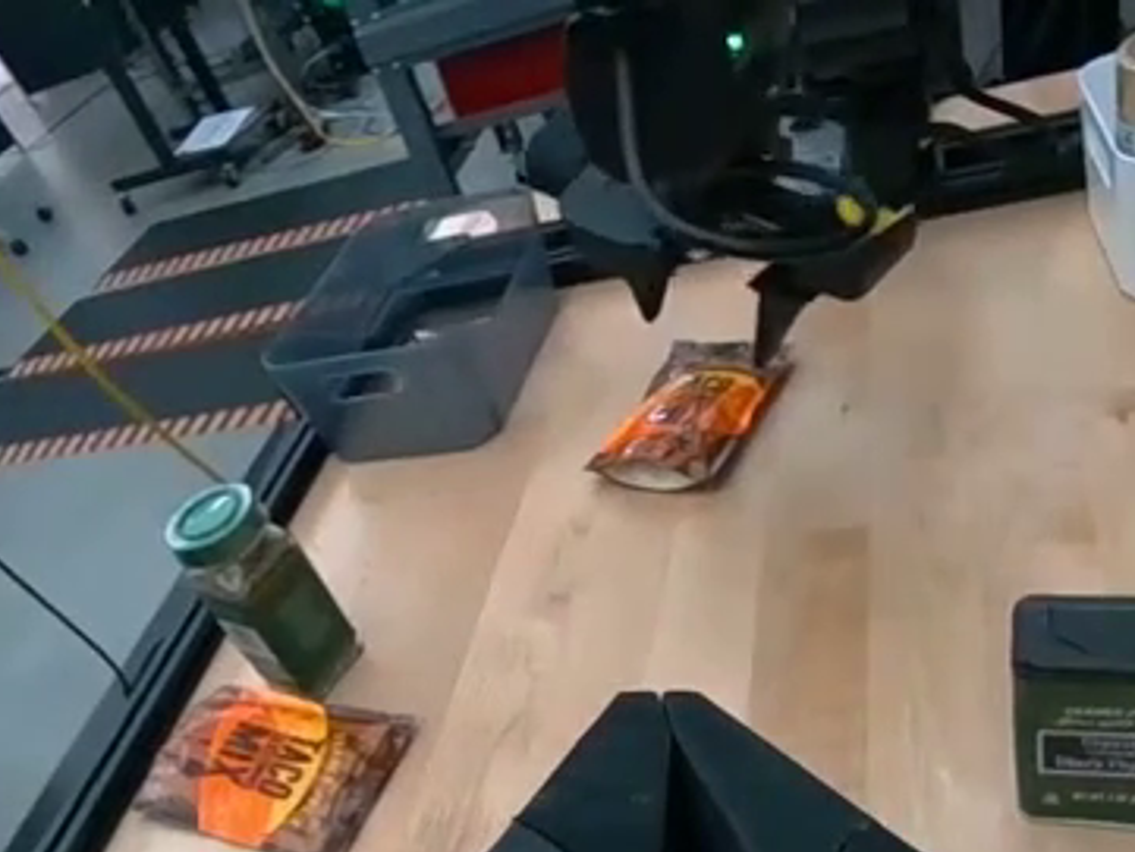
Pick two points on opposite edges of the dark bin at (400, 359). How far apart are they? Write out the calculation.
True span ≈ 20.2 cm
Opposite edges: (267, 371), (554, 300)
Apparent span = √((554 − 267)² + (371 − 300)²) = 296 px
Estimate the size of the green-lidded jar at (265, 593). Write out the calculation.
True span ≈ 11.5 cm
Opposite edges: (198, 493), (329, 689)
Apparent span = √((329 − 198)² + (689 − 493)²) = 236 px
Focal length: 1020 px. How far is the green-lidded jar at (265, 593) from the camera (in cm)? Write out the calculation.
Distance from the camera = focal length × true span ÷ apparent span = 1020 × 11.5 ÷ 236 = 49.7 cm
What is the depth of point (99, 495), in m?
2.692
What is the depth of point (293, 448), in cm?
66.8
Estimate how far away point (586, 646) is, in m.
0.480
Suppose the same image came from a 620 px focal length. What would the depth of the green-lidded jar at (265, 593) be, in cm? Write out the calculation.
Distance from the camera = focal length × true span ÷ apparent span = 620 × 11.5 ÷ 236 = 30.2 cm
